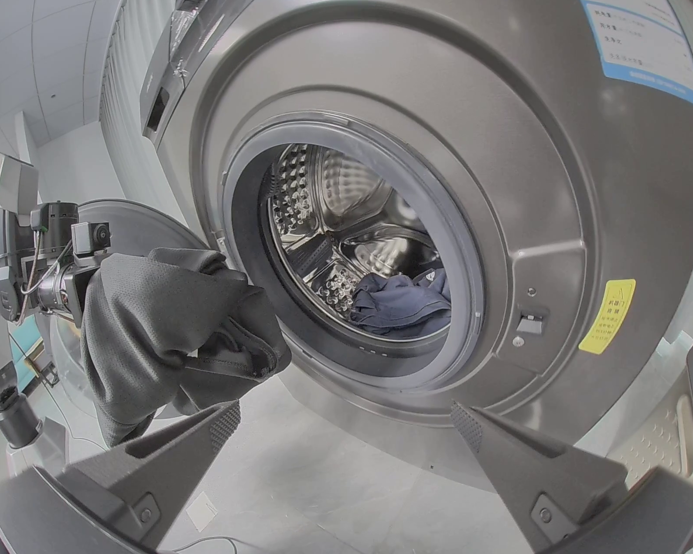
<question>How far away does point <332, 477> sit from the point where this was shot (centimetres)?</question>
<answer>41.4 cm</answer>
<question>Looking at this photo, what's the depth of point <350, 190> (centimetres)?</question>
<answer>50.5 cm</answer>
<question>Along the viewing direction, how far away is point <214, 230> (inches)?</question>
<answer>12.8 in</answer>
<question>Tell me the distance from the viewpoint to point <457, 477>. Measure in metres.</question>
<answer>0.321 m</answer>
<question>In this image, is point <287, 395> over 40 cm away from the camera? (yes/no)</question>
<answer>Yes</answer>
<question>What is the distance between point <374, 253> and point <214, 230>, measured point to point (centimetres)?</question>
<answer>38.1 cm</answer>
